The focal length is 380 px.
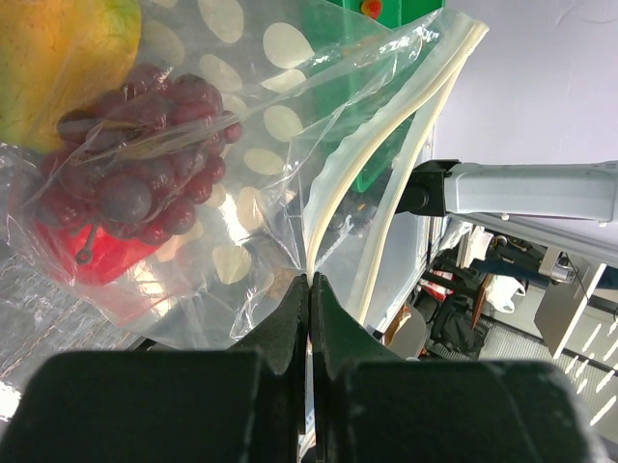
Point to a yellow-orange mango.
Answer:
(59, 59)

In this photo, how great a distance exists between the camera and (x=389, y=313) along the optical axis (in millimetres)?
1002

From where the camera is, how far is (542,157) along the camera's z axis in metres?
0.71

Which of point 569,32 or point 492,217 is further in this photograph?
point 492,217

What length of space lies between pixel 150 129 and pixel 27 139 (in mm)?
69

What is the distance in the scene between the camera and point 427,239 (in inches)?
42.16

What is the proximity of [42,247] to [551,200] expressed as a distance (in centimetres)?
48.0

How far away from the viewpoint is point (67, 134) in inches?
8.52

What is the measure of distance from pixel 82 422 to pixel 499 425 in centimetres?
3.5

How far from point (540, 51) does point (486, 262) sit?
1128mm

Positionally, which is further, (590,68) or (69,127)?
(590,68)

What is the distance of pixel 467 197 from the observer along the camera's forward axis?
481 millimetres

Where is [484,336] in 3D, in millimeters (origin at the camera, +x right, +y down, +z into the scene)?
(1738, 1054, 3856)

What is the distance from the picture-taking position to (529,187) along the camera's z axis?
1.420 ft

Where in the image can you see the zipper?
(417, 148)

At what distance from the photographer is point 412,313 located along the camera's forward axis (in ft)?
5.30

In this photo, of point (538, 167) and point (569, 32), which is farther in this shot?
point (569, 32)

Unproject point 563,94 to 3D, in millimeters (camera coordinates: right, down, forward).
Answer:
(412, -231, 620)

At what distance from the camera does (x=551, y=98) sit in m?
0.63
